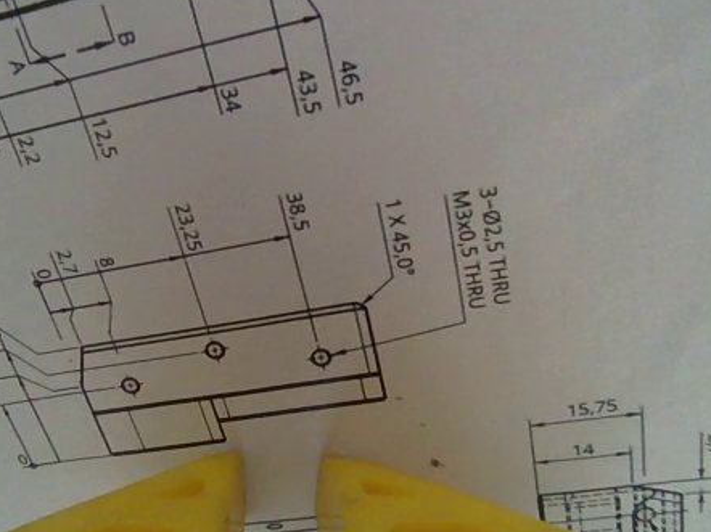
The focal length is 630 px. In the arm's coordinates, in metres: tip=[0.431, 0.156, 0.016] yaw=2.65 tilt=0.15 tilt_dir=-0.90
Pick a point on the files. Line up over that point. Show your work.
Files: pixel (488, 106)
Where the gripper would land: (287, 481)
Error right in the picture ≈ 0.022 m
Error up in the picture ≈ 0.056 m
Picture right, in the arm's axes = (cos(yaw), sin(yaw)) = (cos(2.65), sin(2.65)) = (-0.882, 0.472)
Picture up, in the arm's axes = (-sin(yaw), cos(yaw)) = (-0.472, -0.882)
Move = error right × picture right + error up × picture up = 0.022 × (-0.882, 0.472) + 0.056 × (-0.472, -0.882) = (-0.046, -0.039) m
Target = tip + move = (0.431, 0.156) + (-0.046, -0.039) = (0.385, 0.117) m
Distance to move = √((-0.046)² + (-0.039)²) = 0.060 m
Lined up before moving (within 0.02 m)? 0.060 ≥ 0.02, so no
